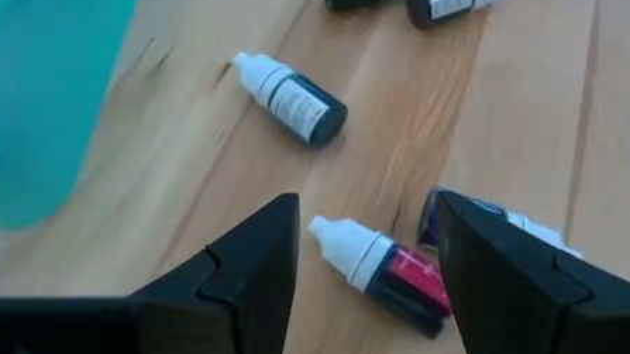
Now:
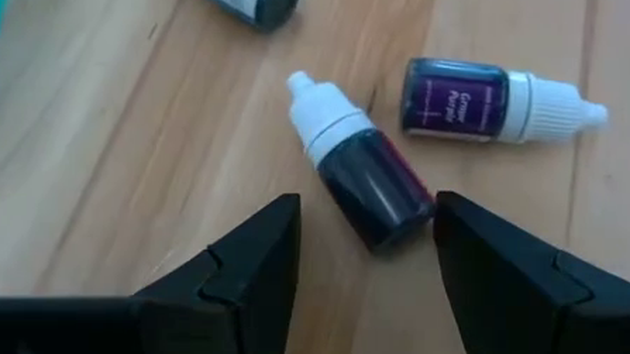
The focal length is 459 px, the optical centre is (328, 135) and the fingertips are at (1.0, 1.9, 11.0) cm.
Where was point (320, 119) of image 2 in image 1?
[355, 251]
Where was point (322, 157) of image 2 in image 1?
[365, 285]
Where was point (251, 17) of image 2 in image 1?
[306, 140]
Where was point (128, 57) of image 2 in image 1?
[200, 156]
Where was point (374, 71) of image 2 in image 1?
[400, 190]
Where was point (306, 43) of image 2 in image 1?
[346, 161]
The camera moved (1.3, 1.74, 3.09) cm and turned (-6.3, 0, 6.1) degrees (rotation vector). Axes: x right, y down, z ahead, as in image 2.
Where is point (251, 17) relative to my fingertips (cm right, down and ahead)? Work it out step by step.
Match in image 1: (306, 140)
Lens distortion: small
Corrected for the turn = (306, 140) rotated by (6.3, 0, -6.1) degrees = (304, 92)
Parallax in y = 92 - 17 = 75 px
Pixels from centre = 92 - 135 = -43 px
Depth = (focal length * move down - pixels from centre * move ahead) / parallax = (459 * 1.74 - (-43) * 3.09) / 75 = (798.66 - (-132.87)) / 75 = 931.53 / 75 = 12.4 cm
Right of the camera = (x - centre x) * depth / focal length = (251 - 328) * 12.4 / 459 = -2.1 cm
Down from the camera = (y - centre y) * depth / focal length = (17 - 135) * 12.4 / 459 = -3.2 cm
Offset = (right, down, depth) - fingertips = (-2.1, -3.2, 12.4) - (1.0, 1.9, 11.0) = (-3.1, -5.1, 1.4) cm
Between the fingers? no
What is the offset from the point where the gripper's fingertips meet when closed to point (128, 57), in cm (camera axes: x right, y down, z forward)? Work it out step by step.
Match in image 1: (200, 156)
Lens distortion: small
Corrected for the turn = (200, 156) rotated by (6.3, 0, -6.1) degrees = (200, 119)
Parallax in x = 200 - 128 = 72 px
Pixels from centre = 200 - 328 = -128 px
Depth = (focal length * move right - pixels from centre * move ahead) / parallax = (459 * 1.3 - (-128) * 3.09) / 72 = (596.7 - (-395.52)) / 72 = 992.22 / 72 = 13.8 cm
Right of the camera = (x - centre x) * depth / focal length = (128 - 328) * 13.8 / 459 = -6.0 cm
Down from the camera = (y - centre y) * depth / focal length = (57 - 135) * 13.8 / 459 = -2.3 cm
Offset = (right, down, depth) - fingertips = (-6.0, -2.3, 13.8) - (1.0, 1.9, 11.0) = (-7.0, -4.2, 2.8) cm
Between the fingers? no
